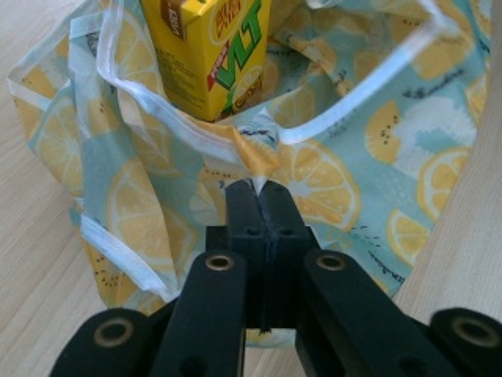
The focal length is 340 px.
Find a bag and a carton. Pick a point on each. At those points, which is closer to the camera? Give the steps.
Bag: at (355, 128), depth ≈ 14.9 cm
Carton: at (209, 32), depth ≈ 17.1 cm
Compare the depths: 14.9 < 17.1
Answer: bag
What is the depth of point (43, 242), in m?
0.226
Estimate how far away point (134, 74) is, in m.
0.152
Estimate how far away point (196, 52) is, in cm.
17.8
